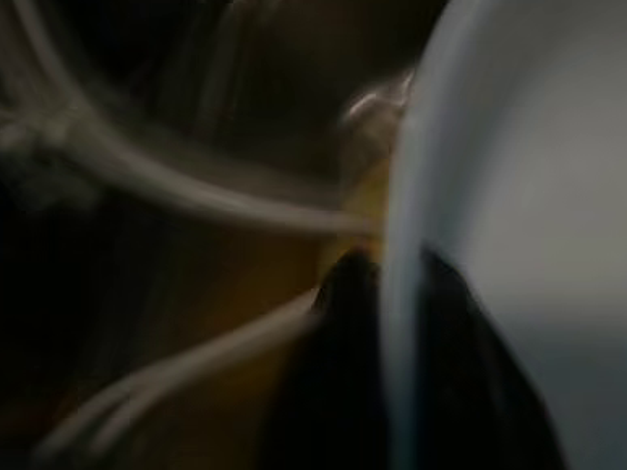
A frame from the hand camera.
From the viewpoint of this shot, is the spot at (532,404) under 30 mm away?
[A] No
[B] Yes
[A]
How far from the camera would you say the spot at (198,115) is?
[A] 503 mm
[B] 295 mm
[A]
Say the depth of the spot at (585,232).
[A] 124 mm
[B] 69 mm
[A]
